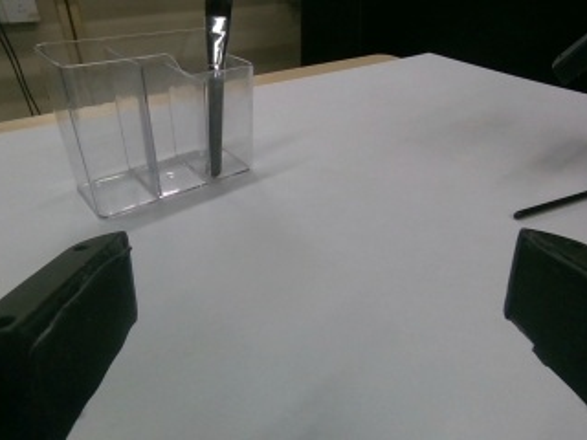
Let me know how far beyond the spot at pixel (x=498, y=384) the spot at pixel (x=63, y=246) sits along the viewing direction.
2.2 inches.
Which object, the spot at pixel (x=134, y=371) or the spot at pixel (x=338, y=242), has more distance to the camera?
The spot at pixel (x=338, y=242).
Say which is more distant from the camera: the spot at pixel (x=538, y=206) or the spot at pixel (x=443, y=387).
The spot at pixel (x=538, y=206).
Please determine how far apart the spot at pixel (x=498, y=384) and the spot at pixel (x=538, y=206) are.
6.8 inches.
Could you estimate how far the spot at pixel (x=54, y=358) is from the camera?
2.4 inches.
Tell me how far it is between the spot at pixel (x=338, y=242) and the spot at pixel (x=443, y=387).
4.2 inches.
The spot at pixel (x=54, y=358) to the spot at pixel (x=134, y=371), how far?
5.1 inches.
